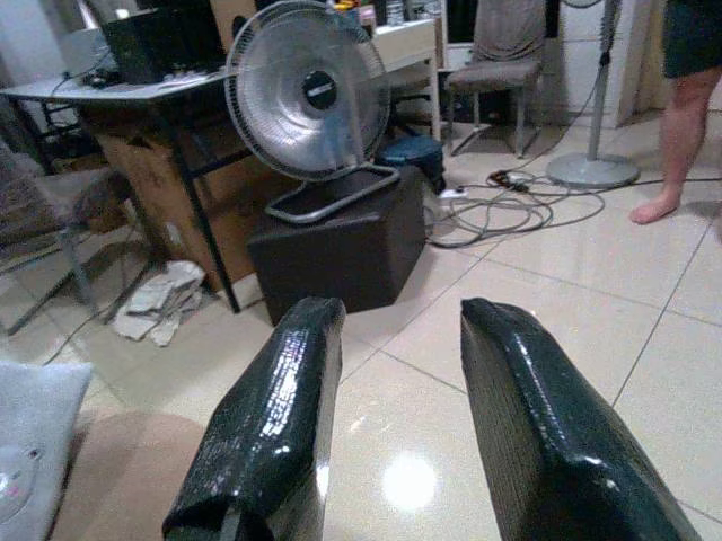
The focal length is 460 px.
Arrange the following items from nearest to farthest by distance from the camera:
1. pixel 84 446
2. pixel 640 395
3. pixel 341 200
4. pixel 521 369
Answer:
pixel 521 369, pixel 84 446, pixel 640 395, pixel 341 200

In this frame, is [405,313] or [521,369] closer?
[521,369]

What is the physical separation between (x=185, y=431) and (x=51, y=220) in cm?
101.4

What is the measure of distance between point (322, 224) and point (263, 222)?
172 millimetres

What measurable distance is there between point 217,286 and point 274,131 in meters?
0.585

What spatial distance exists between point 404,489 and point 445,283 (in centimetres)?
64.5

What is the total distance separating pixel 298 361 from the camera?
0.070 meters

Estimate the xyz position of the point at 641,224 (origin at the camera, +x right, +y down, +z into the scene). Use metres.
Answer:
(0.892, -0.150, 1.487)

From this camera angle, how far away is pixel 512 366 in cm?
7.2

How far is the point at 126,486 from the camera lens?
0.513 meters

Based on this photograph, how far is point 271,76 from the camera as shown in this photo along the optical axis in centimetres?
110.7

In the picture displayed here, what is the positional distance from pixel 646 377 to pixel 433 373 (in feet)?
1.515

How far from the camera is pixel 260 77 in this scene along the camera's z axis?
43.04 inches

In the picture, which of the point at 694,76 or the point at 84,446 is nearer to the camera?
the point at 84,446

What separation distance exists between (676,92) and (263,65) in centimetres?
117.7

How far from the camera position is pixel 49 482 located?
19.65 inches

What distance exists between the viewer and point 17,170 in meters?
1.199

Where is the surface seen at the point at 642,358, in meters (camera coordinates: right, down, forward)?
(0.628, 0.200, 1.042)

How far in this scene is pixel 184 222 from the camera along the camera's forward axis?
1405 mm

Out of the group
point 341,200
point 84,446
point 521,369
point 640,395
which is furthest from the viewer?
point 341,200

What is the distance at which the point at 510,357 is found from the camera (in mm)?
74

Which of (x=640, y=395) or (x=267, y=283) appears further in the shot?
(x=267, y=283)

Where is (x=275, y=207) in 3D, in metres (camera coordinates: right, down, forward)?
(-0.247, -0.173, 1.265)
